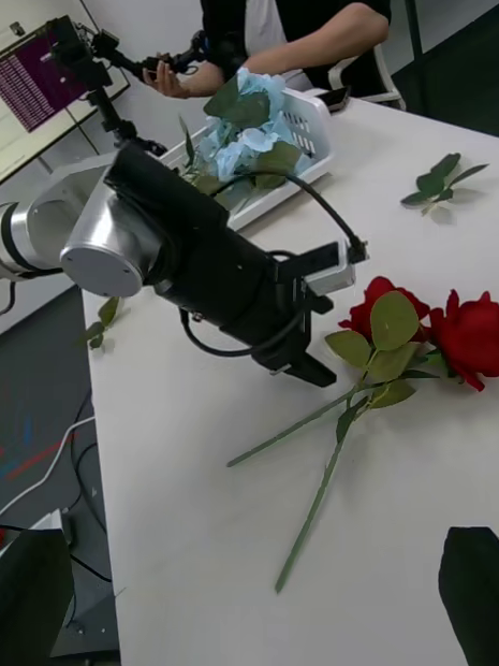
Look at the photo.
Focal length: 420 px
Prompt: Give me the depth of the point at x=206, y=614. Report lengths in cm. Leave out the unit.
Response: 37.8

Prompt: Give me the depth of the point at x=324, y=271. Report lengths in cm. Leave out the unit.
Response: 36.5

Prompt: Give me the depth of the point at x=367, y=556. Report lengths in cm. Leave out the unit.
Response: 35.3

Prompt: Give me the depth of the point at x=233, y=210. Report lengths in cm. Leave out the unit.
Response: 80.5

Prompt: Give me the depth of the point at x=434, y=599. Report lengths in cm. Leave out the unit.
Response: 31.5

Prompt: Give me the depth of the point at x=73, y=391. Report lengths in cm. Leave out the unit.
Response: 202.2

